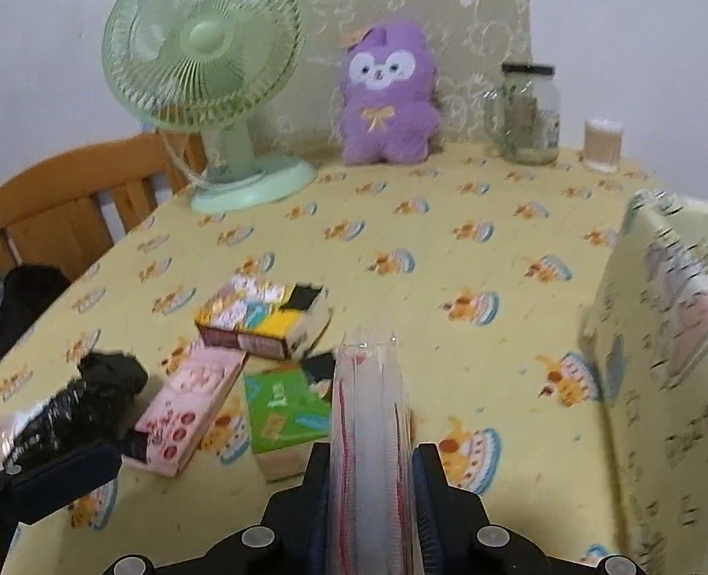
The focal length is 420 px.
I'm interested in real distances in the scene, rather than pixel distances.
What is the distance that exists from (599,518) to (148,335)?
308mm

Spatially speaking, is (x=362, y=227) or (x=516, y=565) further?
(x=362, y=227)

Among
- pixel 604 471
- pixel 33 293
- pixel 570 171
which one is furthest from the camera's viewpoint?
pixel 33 293

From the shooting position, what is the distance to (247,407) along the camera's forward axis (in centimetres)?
18.1

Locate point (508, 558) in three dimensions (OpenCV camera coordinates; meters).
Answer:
(0.029, 0.049, 0.062)

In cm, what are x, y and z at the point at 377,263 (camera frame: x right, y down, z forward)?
(1.8, -1.9, 32.7)

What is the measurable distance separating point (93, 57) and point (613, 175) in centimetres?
91.5

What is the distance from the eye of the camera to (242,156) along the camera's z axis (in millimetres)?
524

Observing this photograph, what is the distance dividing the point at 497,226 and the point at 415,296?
13.3cm

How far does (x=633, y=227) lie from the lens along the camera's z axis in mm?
147

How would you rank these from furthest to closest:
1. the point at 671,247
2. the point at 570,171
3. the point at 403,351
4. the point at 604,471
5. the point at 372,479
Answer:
the point at 570,171
the point at 403,351
the point at 604,471
the point at 671,247
the point at 372,479

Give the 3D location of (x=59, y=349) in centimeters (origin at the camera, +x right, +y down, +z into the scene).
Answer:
(-25.7, 4.3, 29.8)

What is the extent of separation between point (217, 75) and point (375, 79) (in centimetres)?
22.8

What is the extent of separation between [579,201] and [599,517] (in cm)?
35.5

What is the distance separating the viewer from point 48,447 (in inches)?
6.32

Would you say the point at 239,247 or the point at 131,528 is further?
the point at 239,247

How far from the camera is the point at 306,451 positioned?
0.539 ft

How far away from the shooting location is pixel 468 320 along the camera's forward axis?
0.253 meters

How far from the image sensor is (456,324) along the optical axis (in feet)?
0.825

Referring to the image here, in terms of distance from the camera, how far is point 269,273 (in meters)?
0.339

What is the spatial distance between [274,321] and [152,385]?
0.306 feet

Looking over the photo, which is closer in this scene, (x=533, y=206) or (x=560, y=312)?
(x=560, y=312)

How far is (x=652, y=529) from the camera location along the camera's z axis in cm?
9.5
